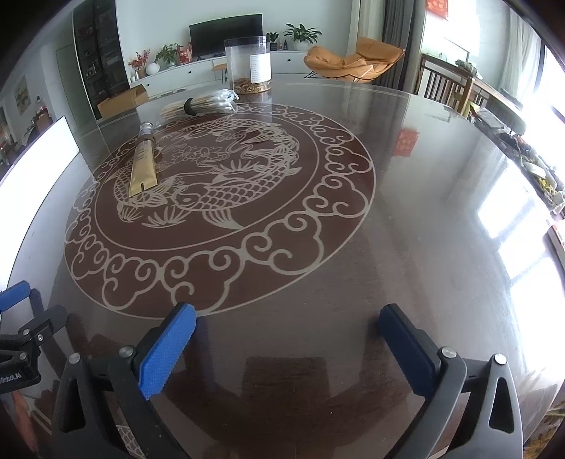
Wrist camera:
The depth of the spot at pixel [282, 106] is 0.294 meters.
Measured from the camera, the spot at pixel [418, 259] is 0.138 meters away.
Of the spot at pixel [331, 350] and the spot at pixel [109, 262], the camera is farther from the spot at pixel [109, 262].
